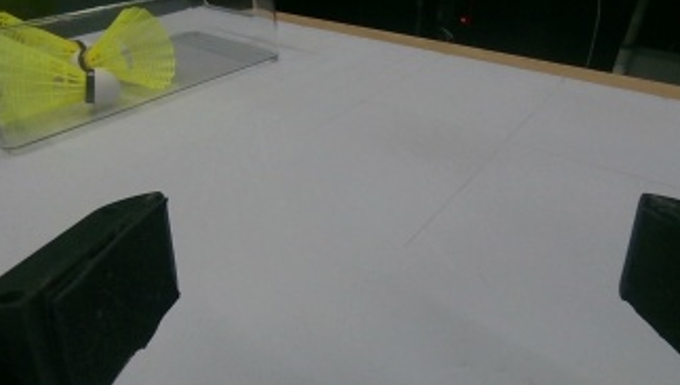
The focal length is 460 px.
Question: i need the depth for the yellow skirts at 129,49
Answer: 33.9 cm

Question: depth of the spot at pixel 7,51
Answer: 28.1 cm

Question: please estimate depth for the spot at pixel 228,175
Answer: 28.0 cm

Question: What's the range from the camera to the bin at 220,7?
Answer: 38.4 cm

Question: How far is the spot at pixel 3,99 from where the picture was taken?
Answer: 29.3 cm

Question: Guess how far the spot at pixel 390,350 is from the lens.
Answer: 17.4 cm

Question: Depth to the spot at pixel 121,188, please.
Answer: 27.1 cm

